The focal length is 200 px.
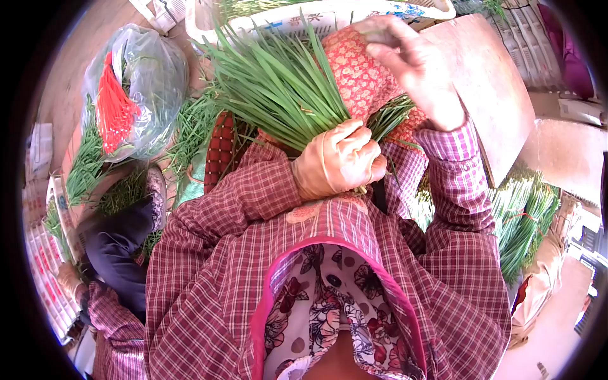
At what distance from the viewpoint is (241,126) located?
369mm

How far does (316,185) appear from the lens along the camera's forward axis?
0.778ft

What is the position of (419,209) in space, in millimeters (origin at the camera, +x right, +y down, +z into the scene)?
(293, 35, 517)

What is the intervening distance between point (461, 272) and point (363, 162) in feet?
0.589

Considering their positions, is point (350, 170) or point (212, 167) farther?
point (212, 167)

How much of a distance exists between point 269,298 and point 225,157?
35.1cm

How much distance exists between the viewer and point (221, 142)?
36.1 cm

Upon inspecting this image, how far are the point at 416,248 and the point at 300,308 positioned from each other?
24.1cm

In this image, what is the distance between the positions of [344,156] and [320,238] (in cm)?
11.9

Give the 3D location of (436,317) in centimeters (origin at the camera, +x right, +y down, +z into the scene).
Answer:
(11.8, 12.2, 14.2)

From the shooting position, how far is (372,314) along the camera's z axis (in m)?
0.134

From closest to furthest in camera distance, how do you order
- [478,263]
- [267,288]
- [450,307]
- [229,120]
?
[267,288], [450,307], [478,263], [229,120]

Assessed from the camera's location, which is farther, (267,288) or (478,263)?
(478,263)

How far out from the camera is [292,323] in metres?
0.127

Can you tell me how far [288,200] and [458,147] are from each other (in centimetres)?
21.3

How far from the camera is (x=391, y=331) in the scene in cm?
12.5

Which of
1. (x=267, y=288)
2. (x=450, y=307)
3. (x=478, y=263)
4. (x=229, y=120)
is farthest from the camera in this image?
(x=229, y=120)

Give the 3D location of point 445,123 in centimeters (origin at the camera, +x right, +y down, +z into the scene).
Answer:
(12.6, -7.3, 15.4)

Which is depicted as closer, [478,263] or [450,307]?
[450,307]

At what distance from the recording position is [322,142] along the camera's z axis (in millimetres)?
210

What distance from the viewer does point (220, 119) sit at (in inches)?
13.92

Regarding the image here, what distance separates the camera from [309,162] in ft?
0.739

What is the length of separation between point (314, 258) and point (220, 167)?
1.006 ft
